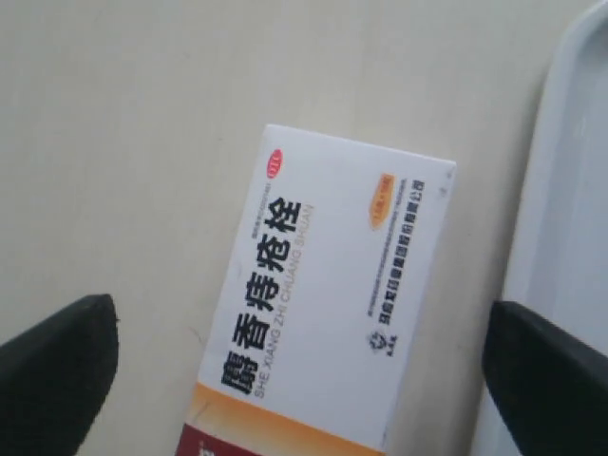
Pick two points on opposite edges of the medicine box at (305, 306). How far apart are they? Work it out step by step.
True size ~ 5.4 cm
Edges: (223, 285), (413, 334)
Size in the image = sqrt((413 - 223)**2 + (334 - 285)**2) = 196 px
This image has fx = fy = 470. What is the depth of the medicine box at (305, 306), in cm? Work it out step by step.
Distance = focal length * true size / size in the image = 470 * 5.4 / 196 = 12.9 cm
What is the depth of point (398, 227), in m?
0.126
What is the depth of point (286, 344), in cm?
13.1
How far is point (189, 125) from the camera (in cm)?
18.7
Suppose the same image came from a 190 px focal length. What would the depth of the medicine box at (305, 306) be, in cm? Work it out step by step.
Distance = focal length * true size / size in the image = 190 * 5.4 / 196 = 5.2 cm
